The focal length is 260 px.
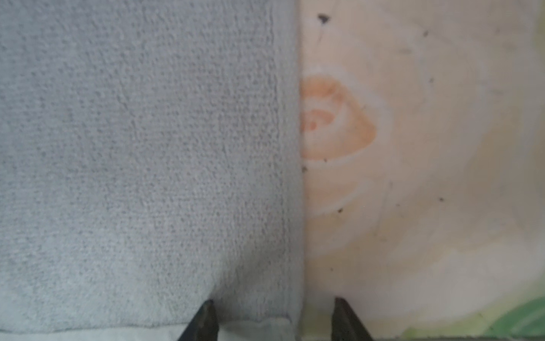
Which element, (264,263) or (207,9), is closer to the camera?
(207,9)

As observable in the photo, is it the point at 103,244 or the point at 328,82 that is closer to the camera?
the point at 328,82

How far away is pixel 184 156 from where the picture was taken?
0.08m

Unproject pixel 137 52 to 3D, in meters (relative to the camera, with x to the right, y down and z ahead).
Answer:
(-0.039, -0.032, 0.073)

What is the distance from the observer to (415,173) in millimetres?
78

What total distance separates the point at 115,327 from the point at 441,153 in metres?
0.14

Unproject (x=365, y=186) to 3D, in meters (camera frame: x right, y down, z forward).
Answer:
(0.029, 0.005, 0.080)

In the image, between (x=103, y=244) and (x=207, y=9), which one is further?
(x=103, y=244)

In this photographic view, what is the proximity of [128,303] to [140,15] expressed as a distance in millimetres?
96

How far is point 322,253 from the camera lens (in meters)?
0.09

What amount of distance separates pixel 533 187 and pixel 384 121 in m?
0.05

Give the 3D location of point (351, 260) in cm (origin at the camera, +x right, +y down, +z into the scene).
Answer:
(2.7, 2.9, 8.8)

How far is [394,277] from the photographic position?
89mm

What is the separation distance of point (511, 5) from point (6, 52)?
139 mm

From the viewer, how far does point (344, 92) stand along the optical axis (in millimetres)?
72

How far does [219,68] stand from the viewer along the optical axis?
0.239 ft

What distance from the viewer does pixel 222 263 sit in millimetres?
92

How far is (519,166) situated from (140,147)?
115 millimetres

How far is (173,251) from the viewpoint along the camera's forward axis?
0.09m

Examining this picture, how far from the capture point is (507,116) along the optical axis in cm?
7.1
